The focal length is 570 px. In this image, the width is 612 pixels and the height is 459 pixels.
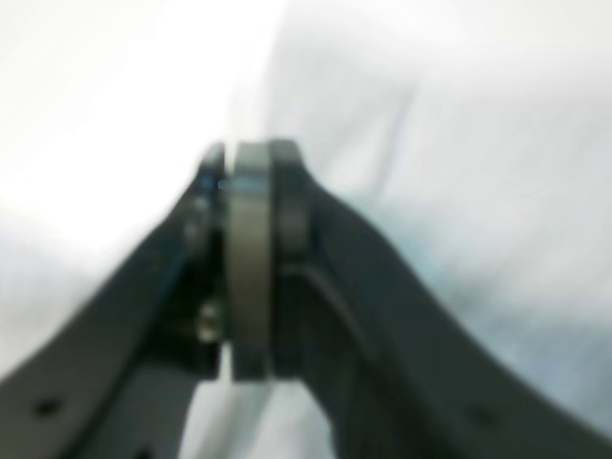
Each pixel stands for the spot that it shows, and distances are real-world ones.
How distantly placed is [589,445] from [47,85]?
0.174 meters

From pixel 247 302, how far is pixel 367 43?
0.119m

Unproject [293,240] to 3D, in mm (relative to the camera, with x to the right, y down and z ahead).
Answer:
(-2, 2, 90)

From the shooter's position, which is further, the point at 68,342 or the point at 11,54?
the point at 11,54

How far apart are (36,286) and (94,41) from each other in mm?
80

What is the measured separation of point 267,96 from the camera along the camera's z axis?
0.178 metres

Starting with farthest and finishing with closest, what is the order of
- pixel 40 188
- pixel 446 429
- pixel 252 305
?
1. pixel 40 188
2. pixel 252 305
3. pixel 446 429

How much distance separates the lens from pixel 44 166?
168mm

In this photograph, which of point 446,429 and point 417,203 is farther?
point 417,203

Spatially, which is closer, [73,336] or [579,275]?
[73,336]

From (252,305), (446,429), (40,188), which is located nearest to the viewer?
(446,429)

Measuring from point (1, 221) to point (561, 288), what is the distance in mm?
167

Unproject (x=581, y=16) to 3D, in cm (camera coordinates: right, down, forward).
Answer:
(8.9, -7.0, 19.0)

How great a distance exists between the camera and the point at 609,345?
16.8 cm

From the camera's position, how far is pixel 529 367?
16.4 cm

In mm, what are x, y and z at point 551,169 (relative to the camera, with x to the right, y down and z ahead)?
(74, -19, 179)

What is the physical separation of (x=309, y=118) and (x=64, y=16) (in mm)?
88

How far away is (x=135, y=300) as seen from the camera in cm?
7.6

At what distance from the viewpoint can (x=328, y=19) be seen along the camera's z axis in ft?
0.605

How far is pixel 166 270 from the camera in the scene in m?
0.081

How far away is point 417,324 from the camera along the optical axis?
73mm

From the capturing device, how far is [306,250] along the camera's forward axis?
3.51 inches
